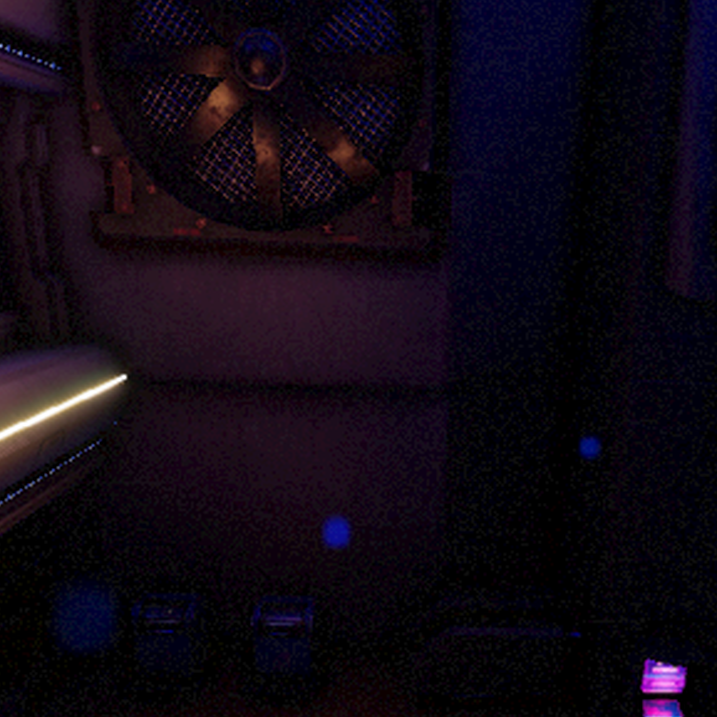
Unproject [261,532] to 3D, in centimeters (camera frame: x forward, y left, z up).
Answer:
(1178, 136, -263)

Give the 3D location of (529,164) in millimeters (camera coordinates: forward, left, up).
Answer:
(11727, -2538, 2681)

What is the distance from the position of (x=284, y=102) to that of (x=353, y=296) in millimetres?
2472

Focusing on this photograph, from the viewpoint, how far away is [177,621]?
1105 centimetres

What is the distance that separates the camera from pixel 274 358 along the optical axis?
1134cm

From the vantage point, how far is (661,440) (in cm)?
842

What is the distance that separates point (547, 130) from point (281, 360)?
5.09 metres

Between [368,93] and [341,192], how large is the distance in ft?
3.87

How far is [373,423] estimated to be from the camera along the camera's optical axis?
1132 centimetres

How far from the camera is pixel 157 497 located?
39.0 feet

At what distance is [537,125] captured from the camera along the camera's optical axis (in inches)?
462

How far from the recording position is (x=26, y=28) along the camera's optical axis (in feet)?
32.6

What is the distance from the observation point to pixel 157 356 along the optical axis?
11.5 meters

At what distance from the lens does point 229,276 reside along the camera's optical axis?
1124 cm

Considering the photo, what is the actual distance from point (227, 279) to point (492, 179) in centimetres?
382

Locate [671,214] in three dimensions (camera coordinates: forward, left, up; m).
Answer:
(7.99, -3.21, 1.42)

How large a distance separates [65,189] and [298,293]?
3.15 metres

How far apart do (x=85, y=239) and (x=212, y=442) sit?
3.07 meters
